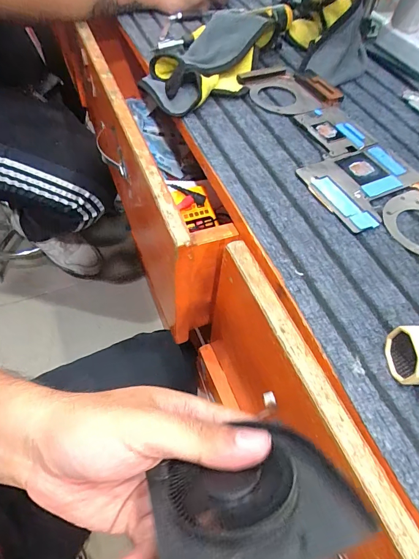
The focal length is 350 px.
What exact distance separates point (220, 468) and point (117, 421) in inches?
2.15

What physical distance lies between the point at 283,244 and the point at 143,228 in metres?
0.839

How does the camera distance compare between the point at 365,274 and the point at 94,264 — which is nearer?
the point at 365,274

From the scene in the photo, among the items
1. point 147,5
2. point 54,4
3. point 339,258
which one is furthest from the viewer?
point 54,4

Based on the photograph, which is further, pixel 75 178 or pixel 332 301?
pixel 75 178

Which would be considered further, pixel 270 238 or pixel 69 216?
pixel 69 216

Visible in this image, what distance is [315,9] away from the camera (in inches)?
20.18

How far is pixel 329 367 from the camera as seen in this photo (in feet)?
0.830

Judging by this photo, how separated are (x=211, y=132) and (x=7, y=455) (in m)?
0.358

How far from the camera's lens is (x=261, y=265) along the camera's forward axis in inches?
11.74

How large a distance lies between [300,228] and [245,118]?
18.2 centimetres

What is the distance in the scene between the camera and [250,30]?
0.467m

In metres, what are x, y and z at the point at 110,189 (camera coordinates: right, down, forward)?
(-0.198, -0.180, 0.702)

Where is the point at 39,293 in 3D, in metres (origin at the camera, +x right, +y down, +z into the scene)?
(-0.555, 0.045, 1.148)

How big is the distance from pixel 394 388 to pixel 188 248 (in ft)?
0.628

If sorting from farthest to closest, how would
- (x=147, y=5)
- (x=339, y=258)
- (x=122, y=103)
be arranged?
(x=147, y=5) → (x=122, y=103) → (x=339, y=258)

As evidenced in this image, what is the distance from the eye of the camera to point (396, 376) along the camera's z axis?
24.2 cm

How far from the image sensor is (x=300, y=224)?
32.6cm

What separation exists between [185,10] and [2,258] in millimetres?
948

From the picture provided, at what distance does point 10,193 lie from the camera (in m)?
0.712

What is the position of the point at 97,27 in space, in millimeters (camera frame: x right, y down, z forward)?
(-191, -426, 596)

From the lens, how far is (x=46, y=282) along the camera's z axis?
46.28 inches

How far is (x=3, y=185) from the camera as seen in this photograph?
0.686 metres
